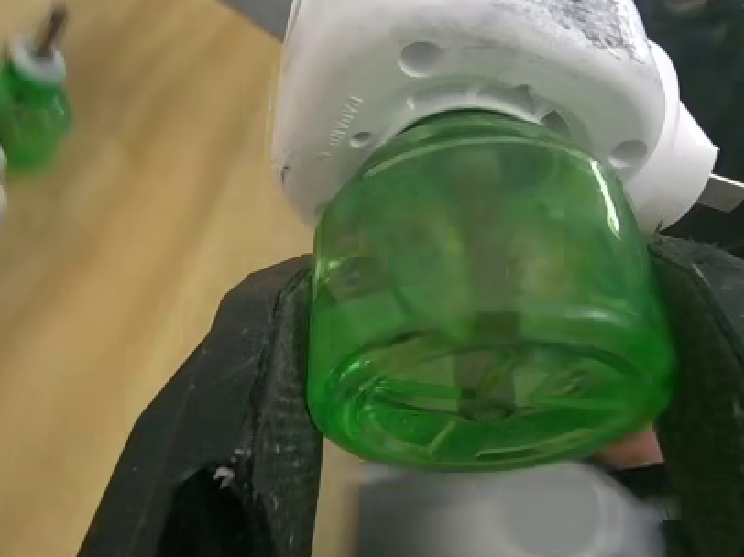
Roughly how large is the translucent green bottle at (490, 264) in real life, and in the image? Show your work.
Physical span ~ 4.5 cm
Edges: (490, 114), (490, 468)
Span in the image = 468 - 114 = 354 px
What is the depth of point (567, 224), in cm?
7.8
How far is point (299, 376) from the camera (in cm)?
8.0
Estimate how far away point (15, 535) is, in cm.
25.0
